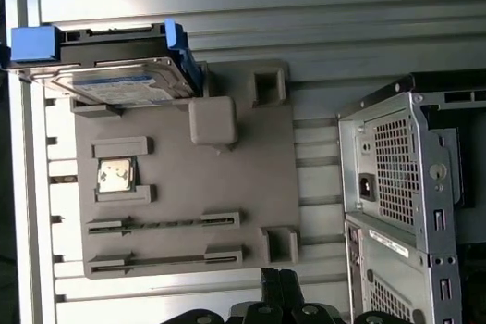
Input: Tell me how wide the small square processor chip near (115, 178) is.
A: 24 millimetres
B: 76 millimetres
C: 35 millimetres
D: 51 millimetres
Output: C: 35 millimetres
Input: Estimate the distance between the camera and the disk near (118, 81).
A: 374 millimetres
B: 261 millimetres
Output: B: 261 millimetres
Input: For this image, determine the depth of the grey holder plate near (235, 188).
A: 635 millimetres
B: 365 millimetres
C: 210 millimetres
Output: B: 365 millimetres
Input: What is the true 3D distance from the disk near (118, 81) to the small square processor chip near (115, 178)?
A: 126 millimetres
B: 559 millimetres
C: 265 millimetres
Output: A: 126 millimetres
